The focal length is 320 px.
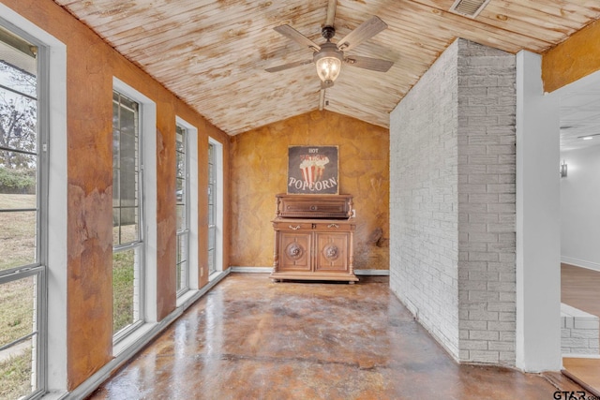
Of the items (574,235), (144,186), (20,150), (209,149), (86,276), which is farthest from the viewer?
(574,235)

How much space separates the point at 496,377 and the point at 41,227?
3429mm

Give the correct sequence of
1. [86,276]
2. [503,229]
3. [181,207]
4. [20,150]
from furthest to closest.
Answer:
[181,207] > [503,229] > [86,276] > [20,150]

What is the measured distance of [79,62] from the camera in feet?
7.18

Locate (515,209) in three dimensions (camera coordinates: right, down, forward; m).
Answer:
(1.79, 0.08, 2.65)

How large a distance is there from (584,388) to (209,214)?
16.5ft

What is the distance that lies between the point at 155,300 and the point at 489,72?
3.82m

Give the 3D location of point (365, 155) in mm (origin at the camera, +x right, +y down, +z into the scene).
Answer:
(1233, -834, 6027)

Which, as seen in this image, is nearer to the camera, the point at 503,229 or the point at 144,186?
the point at 503,229

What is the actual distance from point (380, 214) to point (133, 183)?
169 inches

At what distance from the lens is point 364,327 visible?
3.50 meters

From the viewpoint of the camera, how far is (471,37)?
266cm

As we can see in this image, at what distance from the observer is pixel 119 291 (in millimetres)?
2967

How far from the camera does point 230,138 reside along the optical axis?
20.2ft

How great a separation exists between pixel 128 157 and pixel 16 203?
1262 millimetres

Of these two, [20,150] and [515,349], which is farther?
[515,349]

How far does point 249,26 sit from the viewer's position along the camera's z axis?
279cm

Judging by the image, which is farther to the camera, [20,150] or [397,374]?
[397,374]

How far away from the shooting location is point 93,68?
234 cm

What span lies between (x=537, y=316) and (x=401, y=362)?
1.14 meters

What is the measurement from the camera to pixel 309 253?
17.6ft

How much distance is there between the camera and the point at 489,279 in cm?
267

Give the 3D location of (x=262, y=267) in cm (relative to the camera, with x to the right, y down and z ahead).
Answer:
(-72, 131, 618)
